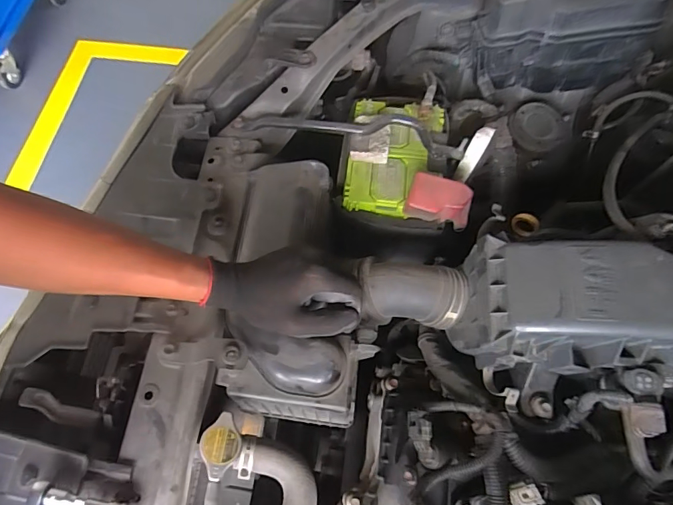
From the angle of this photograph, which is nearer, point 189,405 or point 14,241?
point 14,241

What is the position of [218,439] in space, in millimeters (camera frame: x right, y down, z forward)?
(-122, 192, 410)

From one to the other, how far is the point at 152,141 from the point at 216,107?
0.110 m

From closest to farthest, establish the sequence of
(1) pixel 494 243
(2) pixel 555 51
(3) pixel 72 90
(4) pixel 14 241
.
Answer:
(4) pixel 14 241
(1) pixel 494 243
(2) pixel 555 51
(3) pixel 72 90

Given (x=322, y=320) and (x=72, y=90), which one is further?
(x=72, y=90)

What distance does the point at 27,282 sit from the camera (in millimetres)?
311

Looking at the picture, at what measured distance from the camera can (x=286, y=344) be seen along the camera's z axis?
0.427m

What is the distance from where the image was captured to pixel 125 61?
1928mm

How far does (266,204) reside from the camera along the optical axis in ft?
1.696

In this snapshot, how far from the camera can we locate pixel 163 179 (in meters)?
0.565

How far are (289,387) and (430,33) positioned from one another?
617 millimetres

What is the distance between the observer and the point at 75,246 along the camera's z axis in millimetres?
313

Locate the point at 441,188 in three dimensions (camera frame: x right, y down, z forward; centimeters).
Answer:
(12.5, -7.7, 55.5)

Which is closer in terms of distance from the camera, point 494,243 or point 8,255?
point 8,255

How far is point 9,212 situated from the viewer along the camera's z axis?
281mm

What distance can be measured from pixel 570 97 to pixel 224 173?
0.583 m

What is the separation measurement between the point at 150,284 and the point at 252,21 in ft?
1.564

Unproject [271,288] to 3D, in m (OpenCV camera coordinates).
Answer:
(-0.064, 0.035, 0.404)

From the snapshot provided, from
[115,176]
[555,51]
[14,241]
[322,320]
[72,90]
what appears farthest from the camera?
[72,90]

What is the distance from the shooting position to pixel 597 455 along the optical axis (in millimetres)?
438

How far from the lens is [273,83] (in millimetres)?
628

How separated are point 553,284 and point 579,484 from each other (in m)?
0.194

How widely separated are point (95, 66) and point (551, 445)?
2.199 meters
